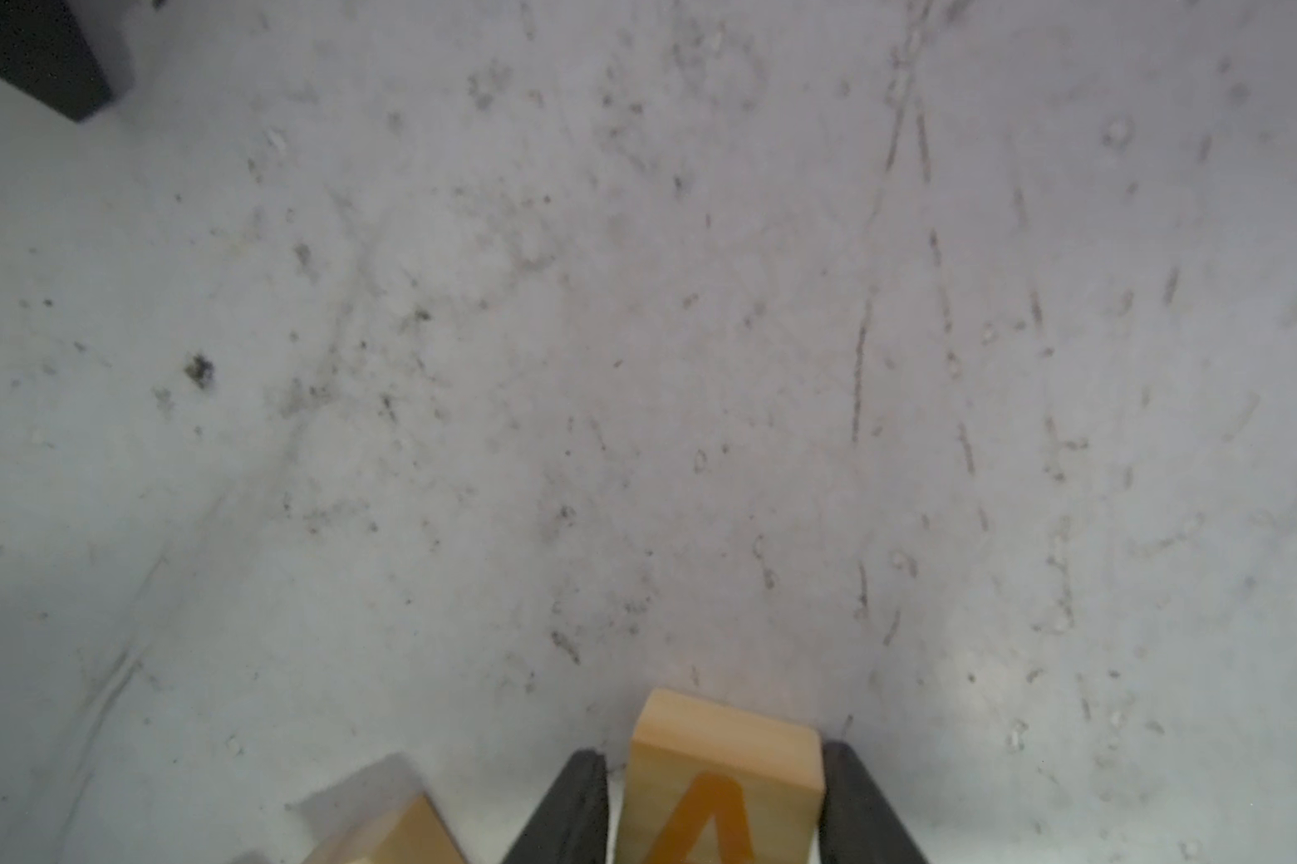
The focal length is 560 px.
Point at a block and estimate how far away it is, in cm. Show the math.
Pixel: (723, 770)
Endpoints: (624, 798), (812, 842)
Apparent size = √((812 − 624)² + (842 − 798)²) = 193 px
Real size ≈ 2.9 cm
Depth = focal length × real size / apparent size = 560 × 2.9 / 193 = 8.4 cm
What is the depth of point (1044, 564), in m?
0.087
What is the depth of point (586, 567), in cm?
9.9
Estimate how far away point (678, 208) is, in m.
0.087
